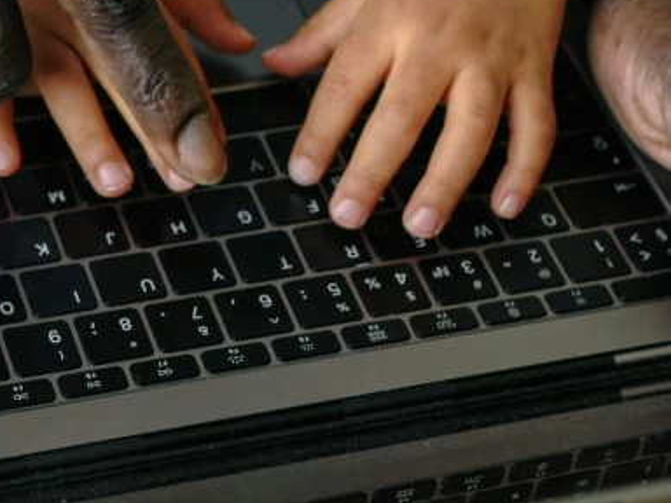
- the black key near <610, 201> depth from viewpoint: 67.2 centimetres
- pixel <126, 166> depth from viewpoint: 64.5 centimetres
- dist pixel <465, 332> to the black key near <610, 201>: 6.9 centimetres
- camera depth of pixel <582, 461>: 61.3 centimetres
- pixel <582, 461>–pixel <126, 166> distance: 14.2 centimetres
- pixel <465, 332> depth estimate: 62.9 centimetres
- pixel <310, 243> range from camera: 64.5 centimetres
